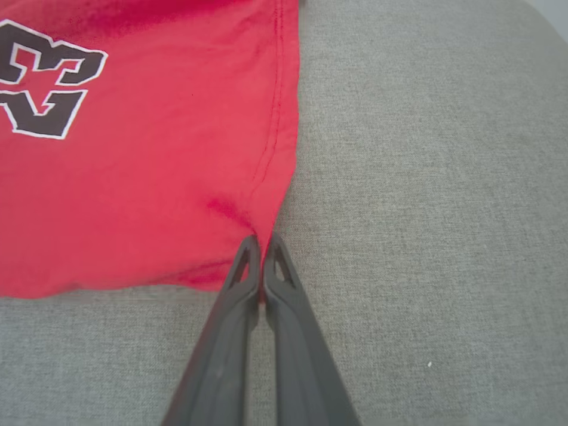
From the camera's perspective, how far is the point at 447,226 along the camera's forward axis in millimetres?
168

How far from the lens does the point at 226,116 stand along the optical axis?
0.189 metres

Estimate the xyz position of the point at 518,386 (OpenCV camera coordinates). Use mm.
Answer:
(114, 84, 135)

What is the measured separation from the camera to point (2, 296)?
5.50 inches

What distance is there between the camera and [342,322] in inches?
5.61

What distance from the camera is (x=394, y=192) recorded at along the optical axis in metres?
0.175

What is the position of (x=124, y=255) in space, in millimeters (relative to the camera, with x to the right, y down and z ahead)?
(-83, 22, 147)

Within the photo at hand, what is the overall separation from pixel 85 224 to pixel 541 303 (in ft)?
0.814

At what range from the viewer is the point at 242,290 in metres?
0.078

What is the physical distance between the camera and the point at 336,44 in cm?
23.9

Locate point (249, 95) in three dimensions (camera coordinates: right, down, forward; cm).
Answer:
(-2.3, -7.8, 19.9)

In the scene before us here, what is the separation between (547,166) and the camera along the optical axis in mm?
193

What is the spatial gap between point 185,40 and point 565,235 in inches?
11.04

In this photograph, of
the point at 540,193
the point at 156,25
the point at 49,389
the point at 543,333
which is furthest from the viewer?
the point at 156,25

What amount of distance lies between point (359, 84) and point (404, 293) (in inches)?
5.85

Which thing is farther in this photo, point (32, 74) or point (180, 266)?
point (32, 74)

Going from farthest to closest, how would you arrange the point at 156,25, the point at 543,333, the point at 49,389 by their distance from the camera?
the point at 156,25
the point at 543,333
the point at 49,389

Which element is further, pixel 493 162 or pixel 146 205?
pixel 493 162

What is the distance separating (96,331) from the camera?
13.5cm

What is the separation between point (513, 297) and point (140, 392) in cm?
19.5

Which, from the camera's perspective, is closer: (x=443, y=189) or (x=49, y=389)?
(x=49, y=389)

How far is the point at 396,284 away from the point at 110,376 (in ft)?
0.490

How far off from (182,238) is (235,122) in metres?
0.081
